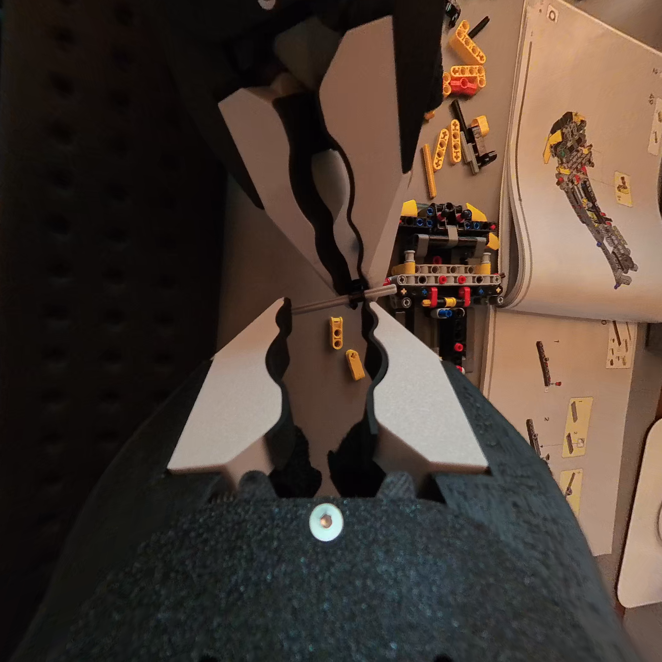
Of the spot at pixel x=163, y=223 and the spot at pixel x=556, y=86, the one farther from the camera is the spot at pixel x=556, y=86.
In terms of distance to the camera, between the spot at pixel x=383, y=329 and the spot at pixel x=624, y=611 the larger belongs to the spot at pixel x=624, y=611.
The spot at pixel x=318, y=504 has a depth from the camera of 52 mm.
From the lens, the spot at pixel x=324, y=402 is about 209 mm away.
The camera is separated from the spot at pixel x=19, y=355 by 135 mm.
